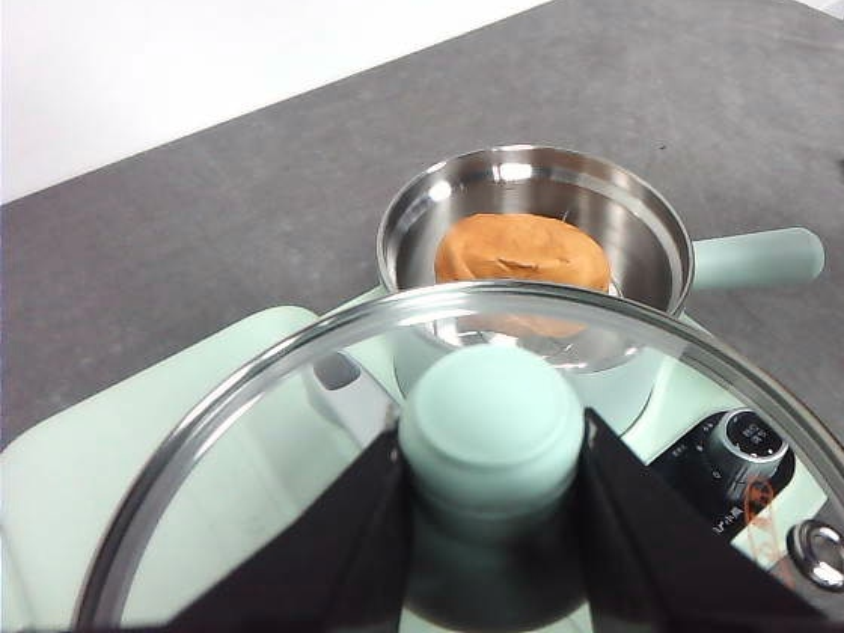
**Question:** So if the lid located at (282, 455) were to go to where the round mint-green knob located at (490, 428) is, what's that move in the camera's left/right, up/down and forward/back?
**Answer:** 9.7 cm to the right; 6.0 cm up; 20.9 cm back

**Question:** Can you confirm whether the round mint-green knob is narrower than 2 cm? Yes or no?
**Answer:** No

